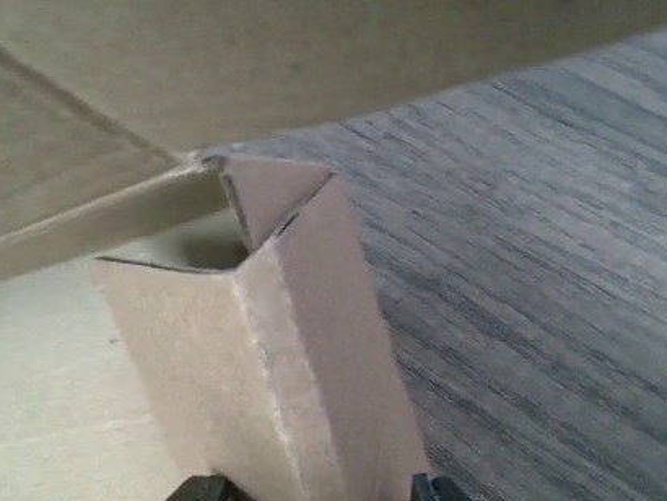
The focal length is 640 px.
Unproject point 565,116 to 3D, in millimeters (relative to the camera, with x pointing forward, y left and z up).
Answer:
(194, -69, 40)

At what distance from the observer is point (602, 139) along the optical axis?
0.620 feet

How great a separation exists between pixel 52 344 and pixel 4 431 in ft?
0.106

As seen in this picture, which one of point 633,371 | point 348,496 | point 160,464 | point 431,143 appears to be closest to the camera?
point 348,496

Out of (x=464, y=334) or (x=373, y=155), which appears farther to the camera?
(x=373, y=155)

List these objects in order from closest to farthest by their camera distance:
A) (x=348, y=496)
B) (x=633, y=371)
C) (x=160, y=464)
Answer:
(x=348, y=496) → (x=160, y=464) → (x=633, y=371)

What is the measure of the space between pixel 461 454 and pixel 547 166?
0.087m

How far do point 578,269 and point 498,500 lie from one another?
6.6 cm

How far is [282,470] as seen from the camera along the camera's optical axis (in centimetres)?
7.7

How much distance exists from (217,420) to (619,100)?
0.161 m

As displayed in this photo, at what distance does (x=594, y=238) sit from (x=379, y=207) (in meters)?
0.062

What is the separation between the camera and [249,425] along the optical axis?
0.258 ft

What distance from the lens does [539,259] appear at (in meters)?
0.180

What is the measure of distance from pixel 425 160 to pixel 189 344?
13.1 cm

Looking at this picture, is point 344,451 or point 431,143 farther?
point 431,143

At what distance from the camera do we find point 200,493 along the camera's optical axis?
0.082 metres

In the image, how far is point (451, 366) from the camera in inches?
6.87

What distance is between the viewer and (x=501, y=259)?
0.182 metres

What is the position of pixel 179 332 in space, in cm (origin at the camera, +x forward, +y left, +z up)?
(8.4, 2.1, -1.1)

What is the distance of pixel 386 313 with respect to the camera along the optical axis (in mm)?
184

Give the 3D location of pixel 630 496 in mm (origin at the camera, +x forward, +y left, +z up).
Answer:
(154, -73, -60)

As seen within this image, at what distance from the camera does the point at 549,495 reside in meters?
0.158

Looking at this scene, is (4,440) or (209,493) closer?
(209,493)
